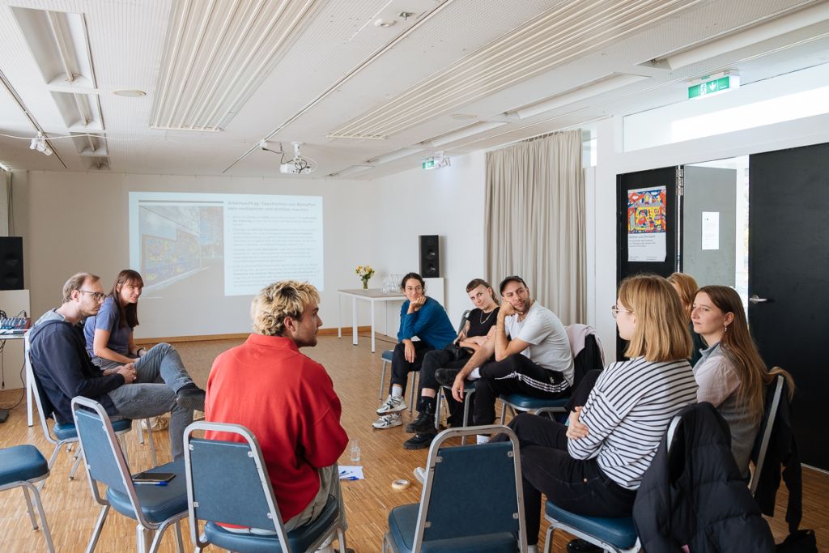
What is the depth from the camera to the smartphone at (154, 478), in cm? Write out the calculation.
Opposite edges: (131, 477), (174, 478)
Real size across the view ≈ 15.9 cm
Apparent size = √((174 − 131)² + (478 − 477)²) = 43 px
Focal length ≈ 640 px
Distance from the camera = focal length × real size / apparent size = 640 × 15.9 / 43 = 236.7 cm
